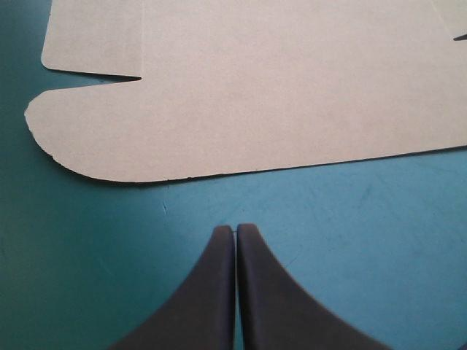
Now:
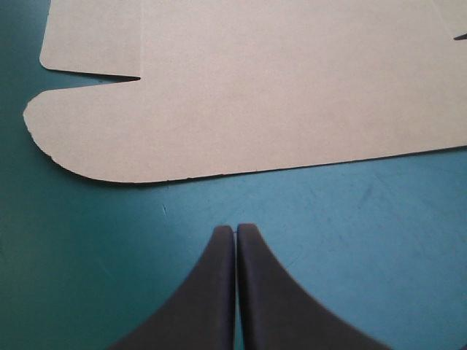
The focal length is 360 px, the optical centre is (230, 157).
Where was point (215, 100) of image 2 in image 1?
[216, 100]
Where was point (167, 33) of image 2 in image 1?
[168, 34]
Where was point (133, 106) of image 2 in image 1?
[134, 106]
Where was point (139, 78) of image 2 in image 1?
[140, 78]
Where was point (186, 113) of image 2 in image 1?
[186, 113]
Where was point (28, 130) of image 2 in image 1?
[29, 129]
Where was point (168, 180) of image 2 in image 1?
[168, 179]
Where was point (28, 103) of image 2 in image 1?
[29, 102]
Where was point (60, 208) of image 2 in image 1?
[61, 208]
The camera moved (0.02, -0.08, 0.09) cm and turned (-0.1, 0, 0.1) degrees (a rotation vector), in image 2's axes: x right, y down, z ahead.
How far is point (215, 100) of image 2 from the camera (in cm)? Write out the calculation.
In image 1: (216, 100)
Lens distortion: small
With the camera's turn undone = (216, 100) rotated by (0.1, 0, -0.1) degrees = (216, 99)
Parallax in x = 216 − 215 = 1 px, too small to triangulate
Depth by eye ≈ 27.9 cm
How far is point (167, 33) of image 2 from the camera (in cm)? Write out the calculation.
In image 1: (168, 34)
Lens distortion: small
With the camera's turn undone = (168, 34) rotated by (0.1, 0, -0.1) degrees = (168, 33)
Parallax in x = 168 − 167 = 1 px, too small to triangulate
Depth by eye ≈ 30.9 cm
